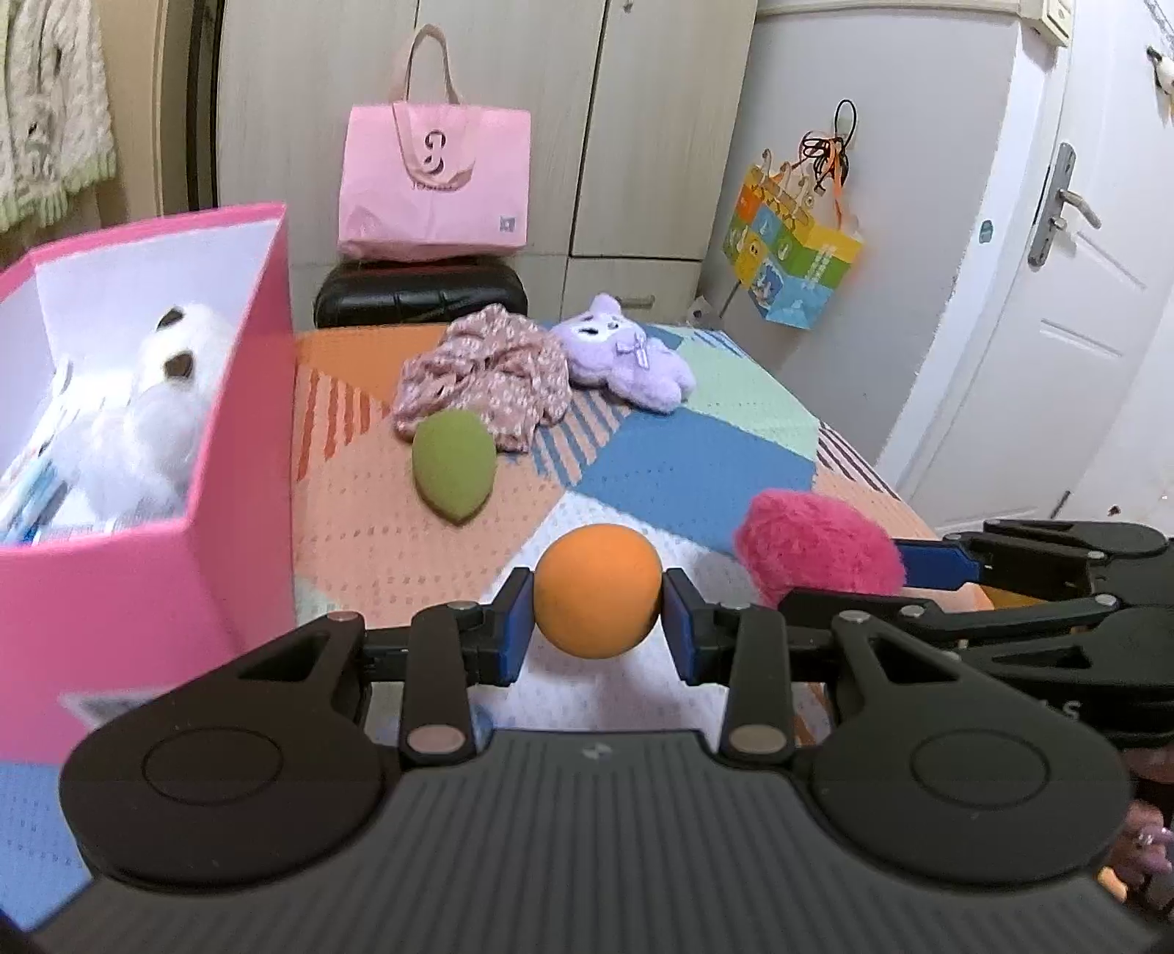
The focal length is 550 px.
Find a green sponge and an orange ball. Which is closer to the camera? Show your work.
Green sponge: pixel (454, 455), depth: about 24.2 cm
Orange ball: pixel (596, 581), depth: about 13.4 cm
Depths: 13.4 < 24.2
Closer: orange ball
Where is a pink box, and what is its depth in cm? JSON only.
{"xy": [185, 621], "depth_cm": 8.9}
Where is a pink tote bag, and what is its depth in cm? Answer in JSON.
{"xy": [434, 177], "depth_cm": 78.9}
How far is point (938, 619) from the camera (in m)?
0.12
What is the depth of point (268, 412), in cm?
19.5
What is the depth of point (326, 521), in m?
0.23
